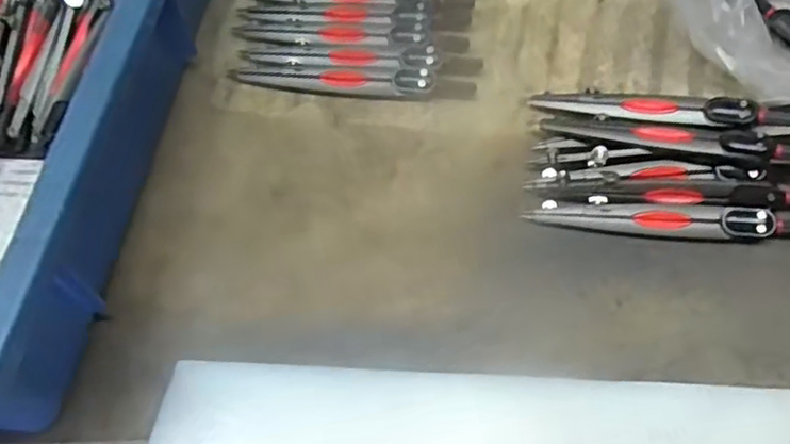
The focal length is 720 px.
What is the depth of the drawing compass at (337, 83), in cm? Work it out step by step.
Edge pixels: (240, 83), (476, 87)
Actual size ≈ 12.5 cm
Size in the image = √((476 − 240)² + (87 − 83)²) = 236 px
Distance from the camera = focal length × actual size ÷ size in the image = 720 × 12.5 ÷ 236 = 38.1 cm
